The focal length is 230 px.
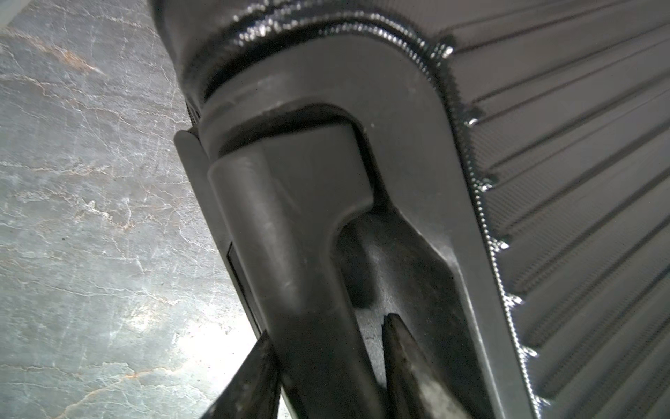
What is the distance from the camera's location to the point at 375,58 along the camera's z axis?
6.1cm

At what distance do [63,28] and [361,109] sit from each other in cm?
31.2

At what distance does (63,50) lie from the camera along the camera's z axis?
20.7 centimetres

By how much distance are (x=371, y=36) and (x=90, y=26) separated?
11.85 inches

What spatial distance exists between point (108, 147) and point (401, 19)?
0.899 ft

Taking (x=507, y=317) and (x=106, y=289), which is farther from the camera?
(x=106, y=289)

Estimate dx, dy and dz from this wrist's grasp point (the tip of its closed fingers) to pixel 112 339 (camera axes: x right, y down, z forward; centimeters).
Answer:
(-20.3, 6.6, 11.9)

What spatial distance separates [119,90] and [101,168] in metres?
0.071

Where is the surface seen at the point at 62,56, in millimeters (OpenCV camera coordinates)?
(-241, -122, 207)

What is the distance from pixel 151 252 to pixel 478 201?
0.271m

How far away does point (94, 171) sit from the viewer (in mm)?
212

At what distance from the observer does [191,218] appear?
237mm

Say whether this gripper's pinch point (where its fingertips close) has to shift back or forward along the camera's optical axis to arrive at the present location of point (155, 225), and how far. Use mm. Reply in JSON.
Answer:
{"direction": "forward", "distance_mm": 131}

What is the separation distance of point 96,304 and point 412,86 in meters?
0.300

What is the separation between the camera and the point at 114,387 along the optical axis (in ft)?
0.701

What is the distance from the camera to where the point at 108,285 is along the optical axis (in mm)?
214

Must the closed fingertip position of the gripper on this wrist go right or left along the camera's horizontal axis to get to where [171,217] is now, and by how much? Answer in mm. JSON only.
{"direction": "left", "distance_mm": 160}

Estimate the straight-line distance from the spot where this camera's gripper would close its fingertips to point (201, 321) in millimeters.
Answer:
206

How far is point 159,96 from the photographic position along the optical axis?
23.0 cm

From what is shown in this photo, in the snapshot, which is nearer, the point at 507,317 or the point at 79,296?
the point at 507,317

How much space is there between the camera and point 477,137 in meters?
0.076

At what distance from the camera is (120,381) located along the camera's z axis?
21.5 cm

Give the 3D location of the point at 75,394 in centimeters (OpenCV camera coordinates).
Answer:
(-22.6, 15.7, 20.5)

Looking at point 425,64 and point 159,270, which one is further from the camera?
point 159,270

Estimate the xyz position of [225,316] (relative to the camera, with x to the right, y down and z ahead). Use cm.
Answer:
(-11.4, 11.1, 24.5)
